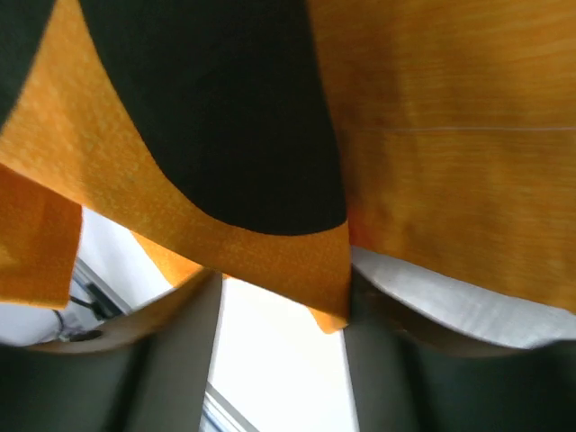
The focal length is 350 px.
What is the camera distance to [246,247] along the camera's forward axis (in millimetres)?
103

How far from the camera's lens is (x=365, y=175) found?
11.2 cm

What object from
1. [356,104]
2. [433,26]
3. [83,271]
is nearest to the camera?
[433,26]

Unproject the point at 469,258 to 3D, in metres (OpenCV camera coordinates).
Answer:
(0.054, 0.012, 0.104)

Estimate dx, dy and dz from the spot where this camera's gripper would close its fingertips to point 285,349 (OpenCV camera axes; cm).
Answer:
(0.2, 6.1, 7.1)

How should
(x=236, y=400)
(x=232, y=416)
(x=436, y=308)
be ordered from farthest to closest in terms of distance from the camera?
(x=232, y=416) → (x=236, y=400) → (x=436, y=308)

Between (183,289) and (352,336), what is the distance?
0.06m

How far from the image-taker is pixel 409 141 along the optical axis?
9.9cm

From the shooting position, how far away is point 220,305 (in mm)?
141

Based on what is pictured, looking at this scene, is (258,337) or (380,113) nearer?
(380,113)

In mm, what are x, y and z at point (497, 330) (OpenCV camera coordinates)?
(69, 37, 115)

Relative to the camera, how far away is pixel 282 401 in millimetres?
262

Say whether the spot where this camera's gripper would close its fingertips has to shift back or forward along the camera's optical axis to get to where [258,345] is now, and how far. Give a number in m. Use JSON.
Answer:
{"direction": "forward", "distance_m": 0.094}

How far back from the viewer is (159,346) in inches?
2.89

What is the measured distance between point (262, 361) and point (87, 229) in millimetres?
276

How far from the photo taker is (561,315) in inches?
3.91

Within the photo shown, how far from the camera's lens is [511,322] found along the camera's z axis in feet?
0.36

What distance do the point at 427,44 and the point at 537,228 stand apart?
0.177ft

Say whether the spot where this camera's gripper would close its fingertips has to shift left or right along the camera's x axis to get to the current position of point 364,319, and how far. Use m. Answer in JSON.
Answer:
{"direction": "right", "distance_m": 0.026}

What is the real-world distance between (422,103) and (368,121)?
16mm

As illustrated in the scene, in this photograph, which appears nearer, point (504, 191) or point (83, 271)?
point (504, 191)

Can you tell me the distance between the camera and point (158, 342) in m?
0.07

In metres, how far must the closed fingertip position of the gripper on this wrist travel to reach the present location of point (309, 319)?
0.05

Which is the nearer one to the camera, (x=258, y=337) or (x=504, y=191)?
(x=504, y=191)

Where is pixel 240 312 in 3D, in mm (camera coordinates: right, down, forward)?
(-32, 63, 237)

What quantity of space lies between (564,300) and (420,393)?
0.200 feet

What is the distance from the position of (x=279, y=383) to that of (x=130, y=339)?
0.20m
